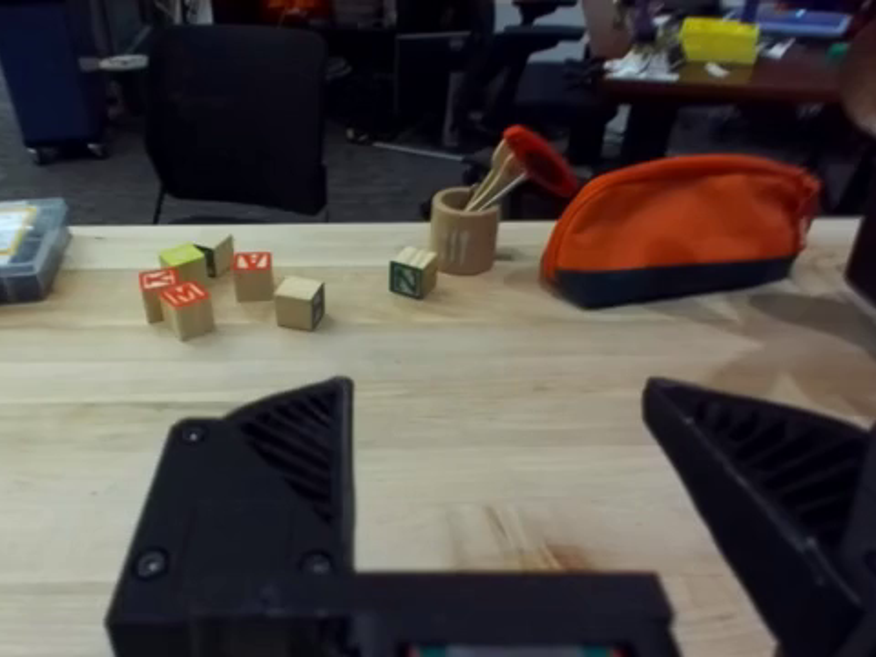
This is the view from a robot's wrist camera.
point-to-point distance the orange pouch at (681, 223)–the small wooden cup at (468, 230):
17 cm
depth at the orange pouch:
53 cm
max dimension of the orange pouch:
23 cm
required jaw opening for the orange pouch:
11 cm
